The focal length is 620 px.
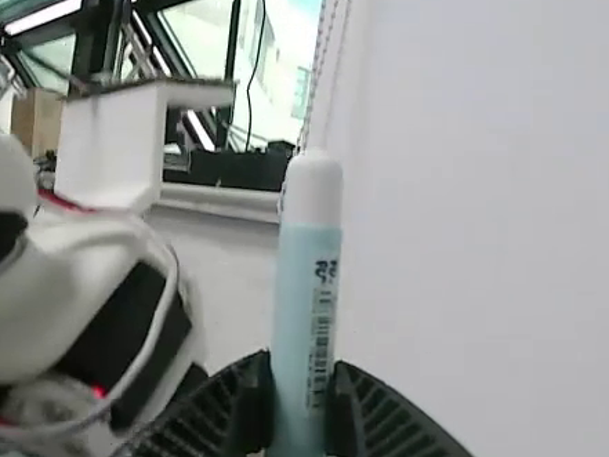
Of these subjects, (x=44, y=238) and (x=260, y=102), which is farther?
(x=260, y=102)

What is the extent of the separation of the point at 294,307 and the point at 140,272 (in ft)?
0.164

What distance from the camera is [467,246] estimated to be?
53.1cm

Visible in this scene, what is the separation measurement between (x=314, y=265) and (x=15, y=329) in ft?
0.223

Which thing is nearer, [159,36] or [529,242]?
[529,242]

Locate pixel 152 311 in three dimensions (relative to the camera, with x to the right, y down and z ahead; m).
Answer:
(-0.035, 0.019, 0.147)

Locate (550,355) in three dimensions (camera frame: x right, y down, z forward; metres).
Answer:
(0.191, 0.099, 0.471)

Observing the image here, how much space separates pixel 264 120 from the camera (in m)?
1.065

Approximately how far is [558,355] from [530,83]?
0.721 ft

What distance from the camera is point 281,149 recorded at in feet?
2.405

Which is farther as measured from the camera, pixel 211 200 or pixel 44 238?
pixel 211 200

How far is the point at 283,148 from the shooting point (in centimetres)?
73.9

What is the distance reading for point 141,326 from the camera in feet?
0.474

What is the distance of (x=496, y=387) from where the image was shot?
50.1 cm

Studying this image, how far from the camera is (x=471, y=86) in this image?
0.543 meters

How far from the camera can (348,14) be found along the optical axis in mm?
659

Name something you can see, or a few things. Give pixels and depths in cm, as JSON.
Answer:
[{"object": "pen", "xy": [305, 301], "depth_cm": 11.3}]

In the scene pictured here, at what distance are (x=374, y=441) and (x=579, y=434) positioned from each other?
1.381 ft
